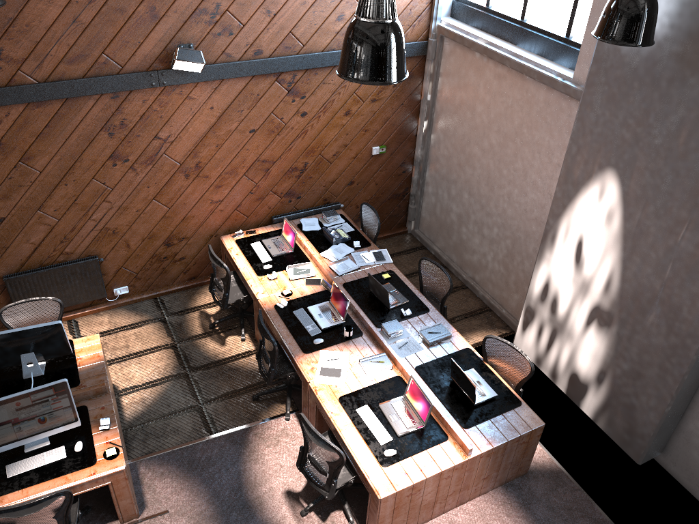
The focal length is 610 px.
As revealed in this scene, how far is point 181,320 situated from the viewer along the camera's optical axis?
7.50 metres

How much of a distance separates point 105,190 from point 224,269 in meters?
1.61

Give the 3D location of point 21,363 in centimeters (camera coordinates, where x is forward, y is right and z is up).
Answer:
(563, -305, -94)

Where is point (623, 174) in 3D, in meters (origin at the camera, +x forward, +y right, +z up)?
(5.26, 2.38, 0.76)

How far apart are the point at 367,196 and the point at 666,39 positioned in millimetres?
4637

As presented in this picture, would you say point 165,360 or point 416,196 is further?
point 416,196

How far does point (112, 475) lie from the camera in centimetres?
493

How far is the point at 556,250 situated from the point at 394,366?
2.05m

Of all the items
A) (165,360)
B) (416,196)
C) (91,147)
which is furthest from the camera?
(416,196)

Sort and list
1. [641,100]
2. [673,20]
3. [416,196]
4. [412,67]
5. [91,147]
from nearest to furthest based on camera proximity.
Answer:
[673,20], [641,100], [91,147], [412,67], [416,196]

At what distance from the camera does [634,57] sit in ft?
16.1

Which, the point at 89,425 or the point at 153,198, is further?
the point at 153,198

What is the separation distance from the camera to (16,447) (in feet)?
16.2

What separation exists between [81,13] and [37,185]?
1.85 meters

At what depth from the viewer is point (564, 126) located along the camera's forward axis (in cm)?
616

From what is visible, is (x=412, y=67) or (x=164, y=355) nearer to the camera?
(x=164, y=355)

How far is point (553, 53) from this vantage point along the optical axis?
6.29 m

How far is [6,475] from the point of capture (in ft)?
15.8

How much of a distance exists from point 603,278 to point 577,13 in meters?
2.67

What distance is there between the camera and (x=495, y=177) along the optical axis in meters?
7.31

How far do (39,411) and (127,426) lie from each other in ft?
4.46

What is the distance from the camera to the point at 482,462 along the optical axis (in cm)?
531

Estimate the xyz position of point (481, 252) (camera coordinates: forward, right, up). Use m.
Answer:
(7.93, 1.73, 0.12)
